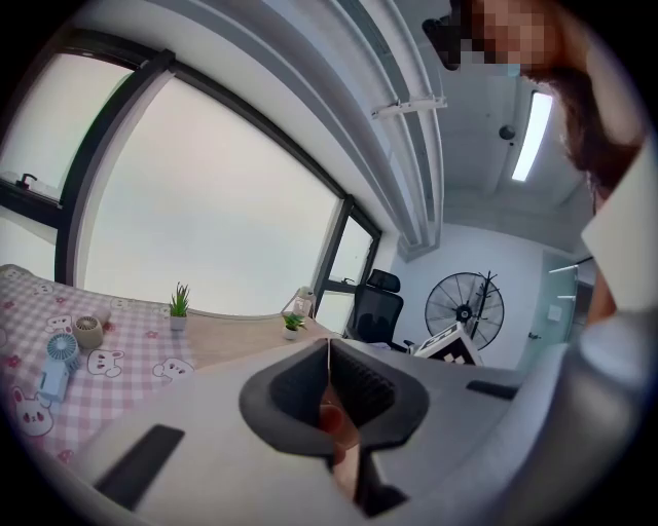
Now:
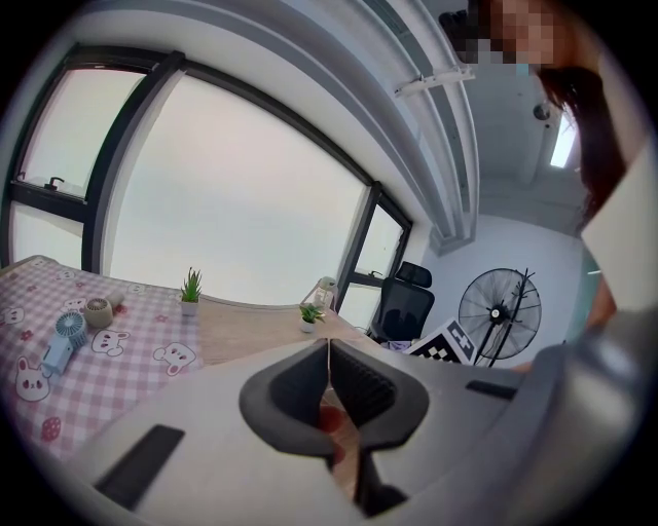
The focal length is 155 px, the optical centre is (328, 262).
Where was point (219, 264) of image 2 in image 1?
[197, 275]
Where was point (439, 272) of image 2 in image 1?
[407, 277]
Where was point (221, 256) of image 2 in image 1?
[199, 267]
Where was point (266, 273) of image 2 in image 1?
[244, 284]
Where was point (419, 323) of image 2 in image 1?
[391, 325]
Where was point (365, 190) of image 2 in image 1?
[338, 202]
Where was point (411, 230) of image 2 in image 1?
[380, 239]
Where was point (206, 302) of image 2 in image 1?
[192, 316]
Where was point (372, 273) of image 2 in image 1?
[345, 280]
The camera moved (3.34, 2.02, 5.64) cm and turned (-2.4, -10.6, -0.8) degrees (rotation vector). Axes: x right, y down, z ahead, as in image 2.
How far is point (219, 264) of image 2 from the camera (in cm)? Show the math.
Same point in image 1: (197, 275)
Lens distortion: too large to triangulate
Depth by eye ≈ 76.4 cm
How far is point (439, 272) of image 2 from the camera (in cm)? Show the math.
Same point in image 1: (407, 277)
Lens distortion: too large to triangulate
Depth by eye ≈ 226.9 cm
